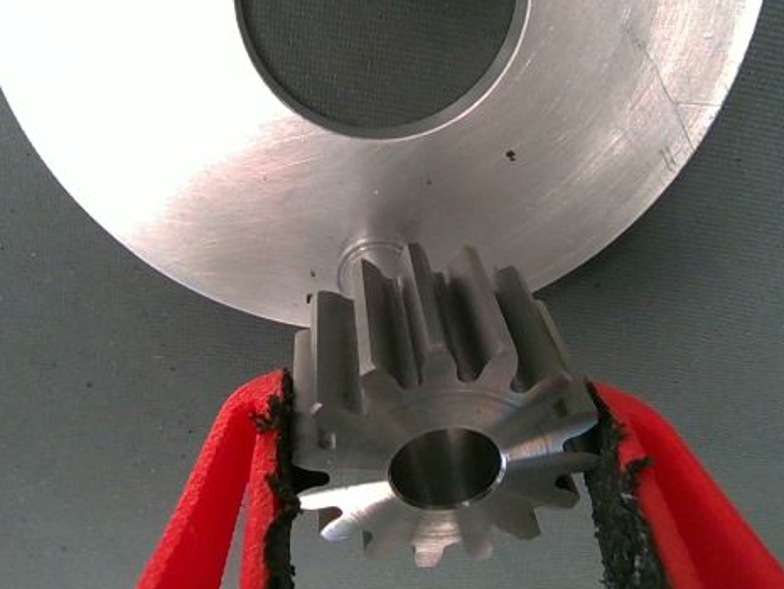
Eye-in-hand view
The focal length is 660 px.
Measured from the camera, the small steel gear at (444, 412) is 8.2 cm away.
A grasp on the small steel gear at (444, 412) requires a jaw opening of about 3.8 cm.
